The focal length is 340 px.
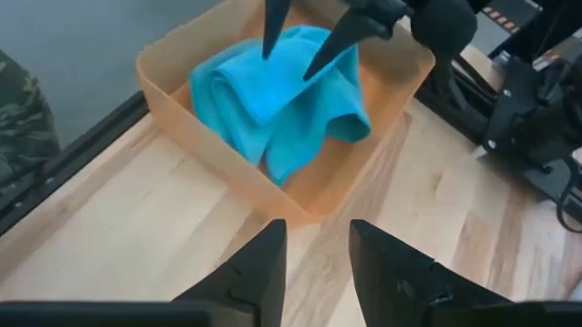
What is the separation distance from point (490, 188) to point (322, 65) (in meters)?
0.28

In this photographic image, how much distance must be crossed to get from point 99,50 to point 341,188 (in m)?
1.28

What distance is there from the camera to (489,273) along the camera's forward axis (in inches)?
13.96

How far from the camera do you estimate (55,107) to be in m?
1.10

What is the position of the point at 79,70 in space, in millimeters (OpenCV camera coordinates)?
(-742, -328, 1197)

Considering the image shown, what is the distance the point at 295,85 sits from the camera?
30.6 centimetres

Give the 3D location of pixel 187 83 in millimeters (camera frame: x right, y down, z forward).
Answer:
(-98, -75, 325)

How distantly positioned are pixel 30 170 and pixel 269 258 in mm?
257

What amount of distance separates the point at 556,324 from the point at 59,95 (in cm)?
137.3

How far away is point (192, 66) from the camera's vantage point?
0.32 meters

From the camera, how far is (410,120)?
415 millimetres

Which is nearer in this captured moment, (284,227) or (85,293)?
(284,227)

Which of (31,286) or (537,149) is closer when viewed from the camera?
(31,286)

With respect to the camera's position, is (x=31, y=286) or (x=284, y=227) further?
(x=31, y=286)

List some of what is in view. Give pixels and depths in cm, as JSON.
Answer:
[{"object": "shallow orange plastic tray", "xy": [210, 154], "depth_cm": 27.3}, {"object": "teal blue microfiber towel", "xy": [279, 92], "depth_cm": 30.3}]

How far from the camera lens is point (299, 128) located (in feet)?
1.04

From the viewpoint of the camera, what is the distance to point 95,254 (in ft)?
0.80

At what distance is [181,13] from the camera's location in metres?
1.47
